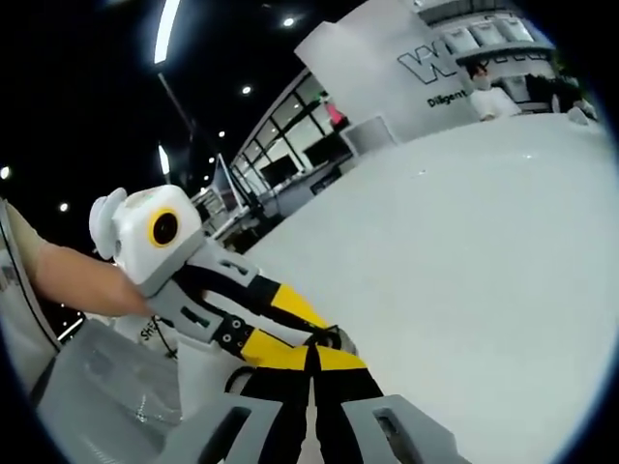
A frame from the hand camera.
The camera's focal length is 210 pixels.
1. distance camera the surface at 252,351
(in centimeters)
11.3 centimeters
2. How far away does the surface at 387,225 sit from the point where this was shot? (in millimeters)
281 millimeters
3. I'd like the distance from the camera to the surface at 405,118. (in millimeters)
1797 millimeters
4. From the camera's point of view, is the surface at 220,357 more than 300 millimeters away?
No
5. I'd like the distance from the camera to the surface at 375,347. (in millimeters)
133 millimeters
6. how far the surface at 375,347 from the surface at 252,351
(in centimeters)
8.7 centimeters
